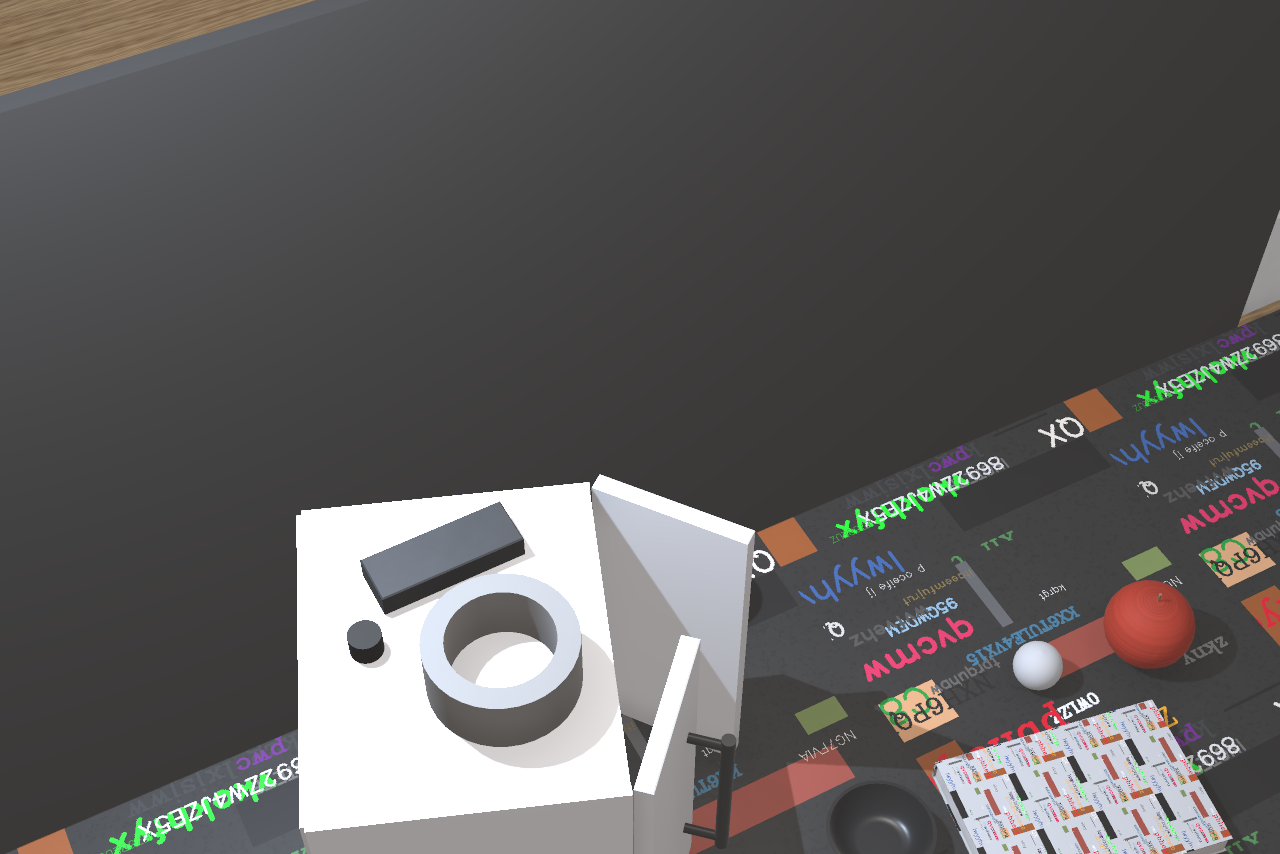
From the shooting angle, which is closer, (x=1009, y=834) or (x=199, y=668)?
(x=1009, y=834)

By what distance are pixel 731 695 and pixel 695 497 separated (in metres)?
0.765

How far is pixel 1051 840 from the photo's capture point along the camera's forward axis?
4.916ft

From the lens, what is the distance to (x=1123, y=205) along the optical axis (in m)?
2.250

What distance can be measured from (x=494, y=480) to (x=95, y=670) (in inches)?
18.35

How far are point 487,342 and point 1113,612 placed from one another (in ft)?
2.203

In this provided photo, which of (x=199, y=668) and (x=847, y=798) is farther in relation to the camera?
(x=199, y=668)

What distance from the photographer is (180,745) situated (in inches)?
82.66

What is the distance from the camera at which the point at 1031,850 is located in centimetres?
149.3

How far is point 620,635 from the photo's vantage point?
1505 millimetres

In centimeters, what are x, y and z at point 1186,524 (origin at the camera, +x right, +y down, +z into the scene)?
(51.4, 9.2, 173.4)

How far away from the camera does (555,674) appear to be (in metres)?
1.208

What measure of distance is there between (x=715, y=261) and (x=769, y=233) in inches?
2.61

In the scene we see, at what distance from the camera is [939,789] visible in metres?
1.552

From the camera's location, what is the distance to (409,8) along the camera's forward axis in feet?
5.010

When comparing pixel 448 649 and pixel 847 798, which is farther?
pixel 847 798

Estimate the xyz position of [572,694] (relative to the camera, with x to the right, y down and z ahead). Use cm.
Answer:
(-4.5, 17.9, 123.2)
